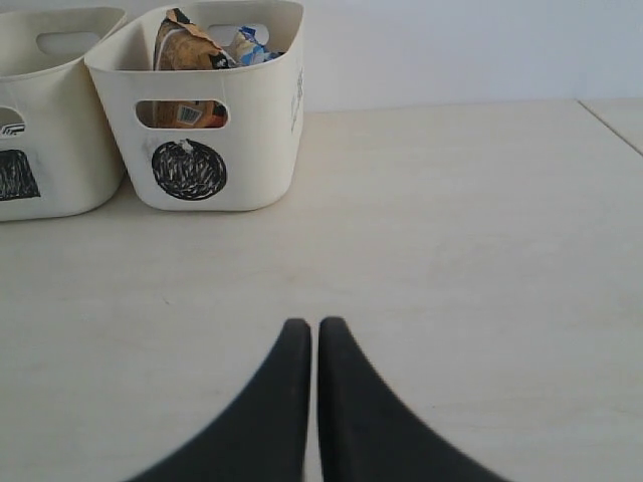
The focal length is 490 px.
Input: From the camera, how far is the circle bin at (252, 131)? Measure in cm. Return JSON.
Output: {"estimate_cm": 42.5}
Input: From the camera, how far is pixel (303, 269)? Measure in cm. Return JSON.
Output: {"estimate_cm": 40.6}
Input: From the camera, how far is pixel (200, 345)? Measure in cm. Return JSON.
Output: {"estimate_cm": 34.5}
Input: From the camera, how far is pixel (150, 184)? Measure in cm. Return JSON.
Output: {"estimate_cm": 46.3}
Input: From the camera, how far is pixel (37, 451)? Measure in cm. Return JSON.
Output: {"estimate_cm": 28.6}
